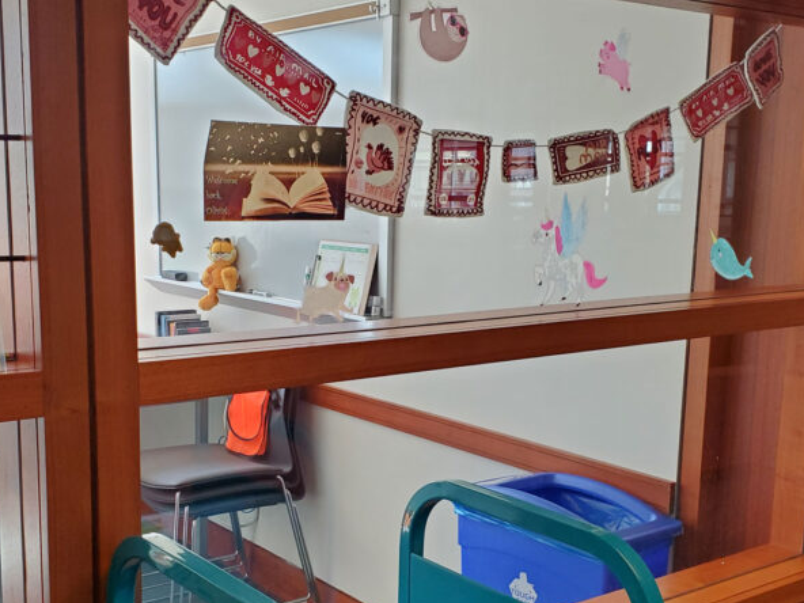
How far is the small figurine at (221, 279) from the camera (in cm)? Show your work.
Edge pixels: (216, 237), (208, 311)
True span ≈ 10.1 cm
Apparent span = √((216 - 208)² + (311 - 237)²) = 74 px
Focal length ≈ 1050 px
Depth = focal length × true span / apparent span = 1050 × 10.1 / 74 = 143.3 cm
